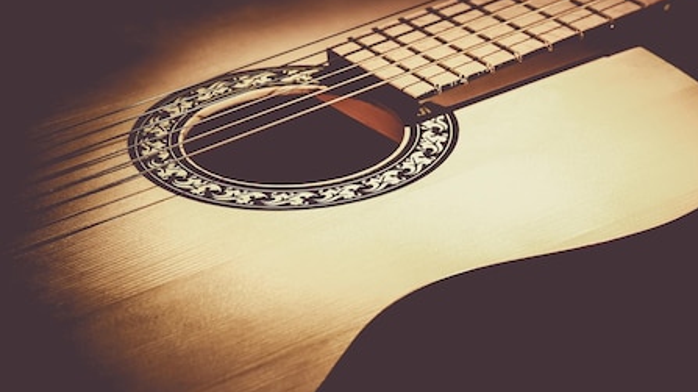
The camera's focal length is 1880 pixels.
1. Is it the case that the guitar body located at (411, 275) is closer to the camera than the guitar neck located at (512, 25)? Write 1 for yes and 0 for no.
1
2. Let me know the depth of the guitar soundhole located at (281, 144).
77.9 centimetres.
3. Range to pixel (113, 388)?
62.2 centimetres.
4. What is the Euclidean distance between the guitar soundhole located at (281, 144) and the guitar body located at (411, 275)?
13.5 centimetres.
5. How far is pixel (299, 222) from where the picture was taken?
69.4 centimetres.
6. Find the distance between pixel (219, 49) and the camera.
82.0 centimetres.
